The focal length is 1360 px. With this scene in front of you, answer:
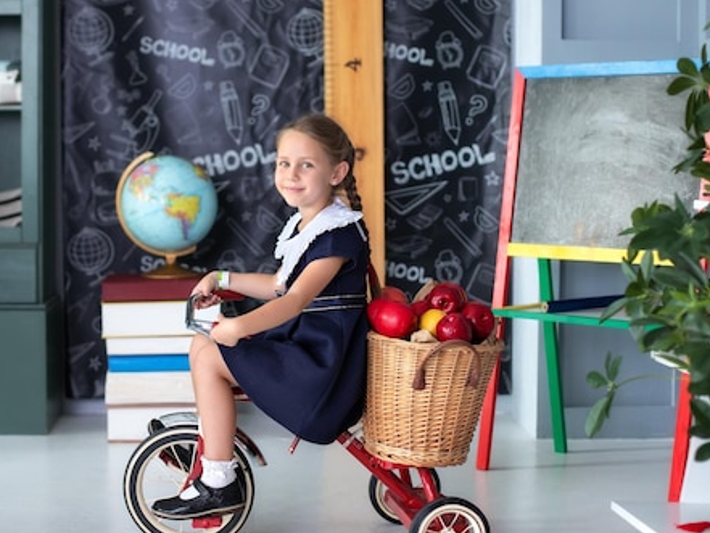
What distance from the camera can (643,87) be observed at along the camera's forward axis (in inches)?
178

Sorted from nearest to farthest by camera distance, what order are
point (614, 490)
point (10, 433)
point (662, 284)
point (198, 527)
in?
point (662, 284) → point (198, 527) → point (614, 490) → point (10, 433)

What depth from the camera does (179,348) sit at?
5.03 meters

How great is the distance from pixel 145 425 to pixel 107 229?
910mm

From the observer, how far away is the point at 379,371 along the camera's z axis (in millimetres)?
3405

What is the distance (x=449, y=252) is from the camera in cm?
560

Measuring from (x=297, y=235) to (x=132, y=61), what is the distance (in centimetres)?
212

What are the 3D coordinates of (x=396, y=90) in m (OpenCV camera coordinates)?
(0.17, -0.71, 5.54)

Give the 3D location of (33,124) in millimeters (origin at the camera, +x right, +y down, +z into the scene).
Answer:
(-1209, -532, 5075)

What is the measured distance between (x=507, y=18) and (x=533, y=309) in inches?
61.4

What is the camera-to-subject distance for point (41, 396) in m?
5.09

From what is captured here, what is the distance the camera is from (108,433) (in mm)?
5009

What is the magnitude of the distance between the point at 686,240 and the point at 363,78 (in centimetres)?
296

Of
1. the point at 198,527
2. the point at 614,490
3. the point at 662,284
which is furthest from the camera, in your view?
the point at 614,490

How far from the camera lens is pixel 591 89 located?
4.62m

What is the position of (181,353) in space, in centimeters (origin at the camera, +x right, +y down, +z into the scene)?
(-65, 32, 503)

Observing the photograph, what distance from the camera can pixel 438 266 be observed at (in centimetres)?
560

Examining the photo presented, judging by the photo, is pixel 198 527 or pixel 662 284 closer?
pixel 662 284

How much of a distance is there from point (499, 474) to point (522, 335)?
3.13 feet

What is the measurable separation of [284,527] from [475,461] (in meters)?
1.10

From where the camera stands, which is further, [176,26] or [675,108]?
[176,26]

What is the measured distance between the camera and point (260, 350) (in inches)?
135

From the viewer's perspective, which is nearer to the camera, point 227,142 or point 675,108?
point 675,108
